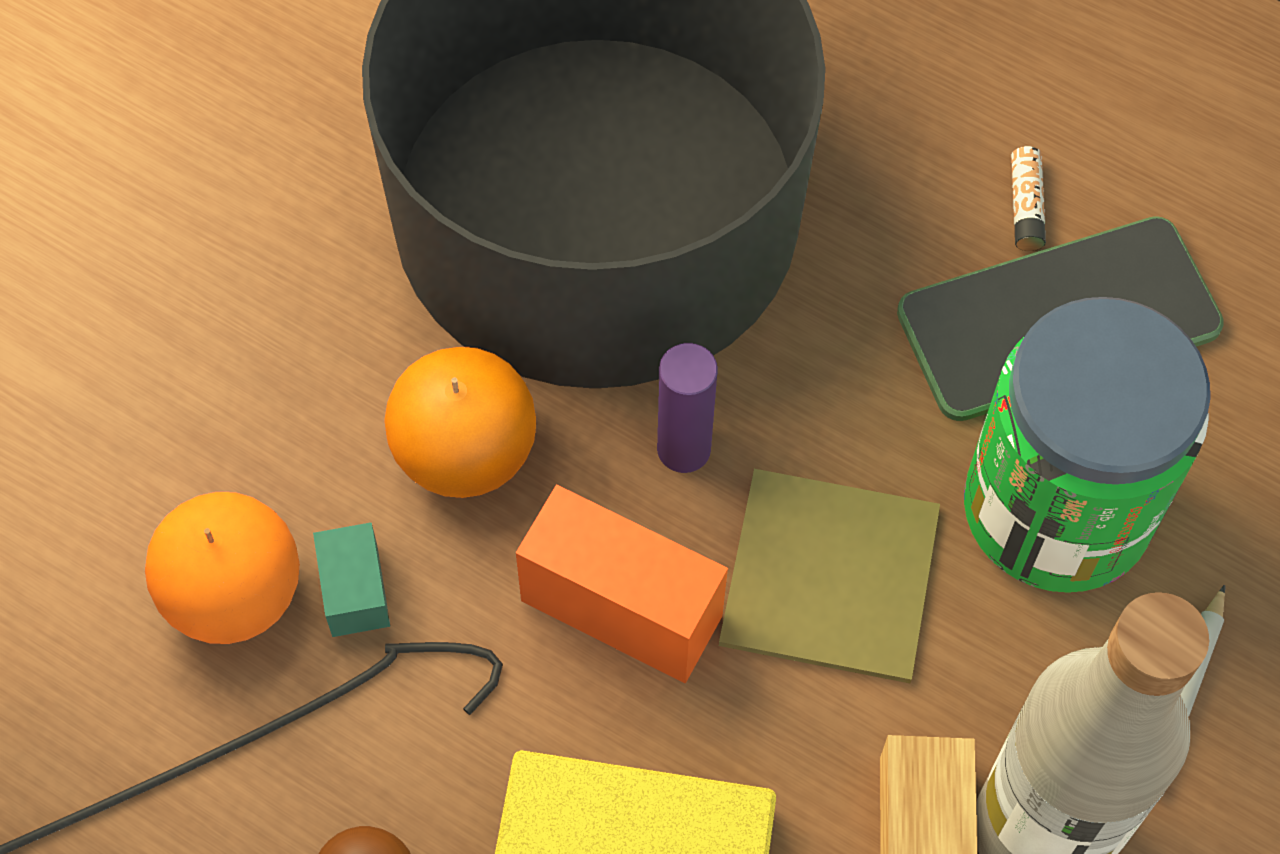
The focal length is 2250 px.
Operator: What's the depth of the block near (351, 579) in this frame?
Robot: It's about 961 millimetres away.
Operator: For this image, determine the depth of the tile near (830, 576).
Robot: That's 985 millimetres.
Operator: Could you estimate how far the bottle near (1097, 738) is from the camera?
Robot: 783 millimetres from the camera.
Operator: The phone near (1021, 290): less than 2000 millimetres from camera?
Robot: yes
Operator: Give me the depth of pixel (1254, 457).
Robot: Somewhere near 1017 millimetres.
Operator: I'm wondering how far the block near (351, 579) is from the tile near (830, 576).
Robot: Roughly 208 millimetres.
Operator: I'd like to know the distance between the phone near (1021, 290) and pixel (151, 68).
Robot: 437 millimetres or so.
